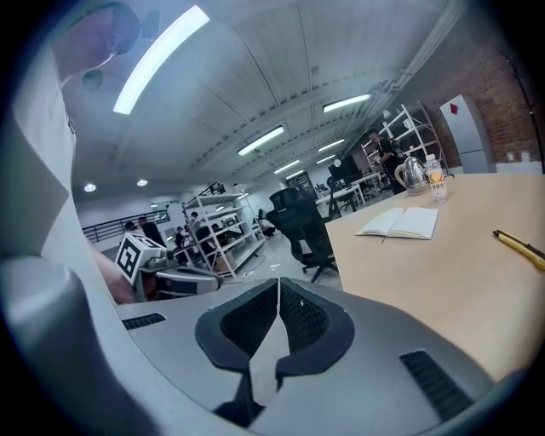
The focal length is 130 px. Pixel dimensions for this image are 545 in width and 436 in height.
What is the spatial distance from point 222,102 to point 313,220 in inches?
88.40

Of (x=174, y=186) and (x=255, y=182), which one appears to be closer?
(x=174, y=186)

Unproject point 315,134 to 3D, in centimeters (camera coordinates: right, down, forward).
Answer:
(122.9, -274.6, 372.6)

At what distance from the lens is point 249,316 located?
0.231ft

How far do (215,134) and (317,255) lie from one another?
288.8cm

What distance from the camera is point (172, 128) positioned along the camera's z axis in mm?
1505

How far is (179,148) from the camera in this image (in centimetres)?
205.9

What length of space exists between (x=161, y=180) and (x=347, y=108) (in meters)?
5.467

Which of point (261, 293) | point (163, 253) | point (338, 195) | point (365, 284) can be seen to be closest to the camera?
point (261, 293)

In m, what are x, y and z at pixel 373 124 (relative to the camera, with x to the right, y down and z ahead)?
(3.412, -3.323, 3.378)

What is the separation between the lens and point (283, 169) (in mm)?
5145

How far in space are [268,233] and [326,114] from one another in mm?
4314

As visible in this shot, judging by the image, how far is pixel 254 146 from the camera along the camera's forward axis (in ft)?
9.093

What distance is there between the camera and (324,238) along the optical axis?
114.5cm

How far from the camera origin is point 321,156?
5.005 m

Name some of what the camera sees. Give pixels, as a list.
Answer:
- notebook [400, 222]

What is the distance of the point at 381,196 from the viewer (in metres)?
3.306

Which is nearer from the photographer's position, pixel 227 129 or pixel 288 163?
pixel 227 129
